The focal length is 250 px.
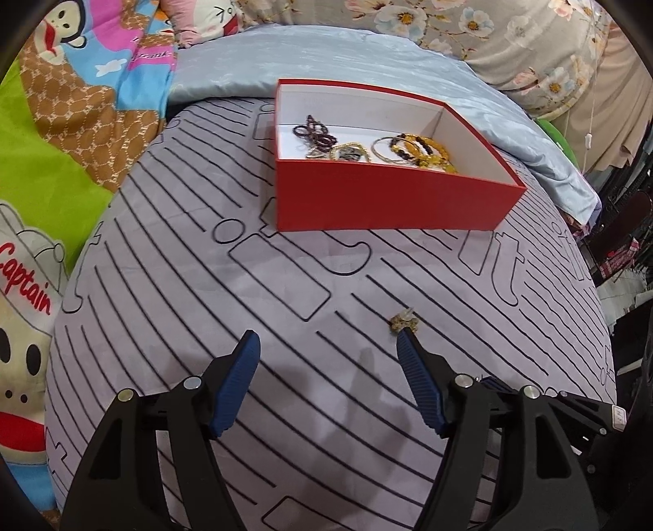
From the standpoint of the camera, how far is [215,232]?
18.0 cm

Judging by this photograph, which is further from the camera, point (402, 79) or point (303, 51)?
point (303, 51)

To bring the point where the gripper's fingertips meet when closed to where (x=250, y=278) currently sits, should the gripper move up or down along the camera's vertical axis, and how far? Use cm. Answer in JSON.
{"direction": "up", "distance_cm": 2.6}

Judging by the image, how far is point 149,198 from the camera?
0.188 metres

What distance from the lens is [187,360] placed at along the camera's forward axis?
0.428 ft

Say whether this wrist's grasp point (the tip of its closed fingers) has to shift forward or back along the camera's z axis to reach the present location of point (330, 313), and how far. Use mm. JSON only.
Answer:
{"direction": "forward", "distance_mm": 31}

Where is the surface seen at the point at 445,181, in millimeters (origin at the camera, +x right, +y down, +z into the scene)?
(86, -61, 160)

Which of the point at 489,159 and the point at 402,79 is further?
the point at 402,79

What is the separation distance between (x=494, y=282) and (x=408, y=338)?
149 millimetres

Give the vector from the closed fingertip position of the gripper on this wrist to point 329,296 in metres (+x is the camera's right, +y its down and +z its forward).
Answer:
(0.002, -0.014, 0.037)

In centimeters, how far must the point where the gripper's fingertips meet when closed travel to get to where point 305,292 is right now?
4.2

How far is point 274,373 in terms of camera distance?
0.137 metres

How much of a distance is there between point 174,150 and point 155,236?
132 millimetres

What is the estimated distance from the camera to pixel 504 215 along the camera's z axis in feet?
0.689

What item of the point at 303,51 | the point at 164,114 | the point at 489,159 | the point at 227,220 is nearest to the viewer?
the point at 227,220

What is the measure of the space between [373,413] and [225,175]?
0.761ft

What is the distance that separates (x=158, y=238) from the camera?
0.169 meters

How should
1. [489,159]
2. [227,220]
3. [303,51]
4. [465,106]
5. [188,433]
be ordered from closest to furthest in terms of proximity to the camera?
[188,433], [227,220], [489,159], [465,106], [303,51]

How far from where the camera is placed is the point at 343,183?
15.5cm

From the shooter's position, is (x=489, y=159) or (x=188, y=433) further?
(x=489, y=159)

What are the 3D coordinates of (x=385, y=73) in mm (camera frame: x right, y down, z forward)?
(122, -395, 396)

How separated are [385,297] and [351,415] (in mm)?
84

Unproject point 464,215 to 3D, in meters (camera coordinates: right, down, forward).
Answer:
(0.124, -0.045, 0.200)

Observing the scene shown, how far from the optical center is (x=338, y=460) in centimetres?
11.4

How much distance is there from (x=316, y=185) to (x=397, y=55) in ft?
2.714

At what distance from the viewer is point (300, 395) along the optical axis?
13.3 centimetres

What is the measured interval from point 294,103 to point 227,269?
0.220 metres
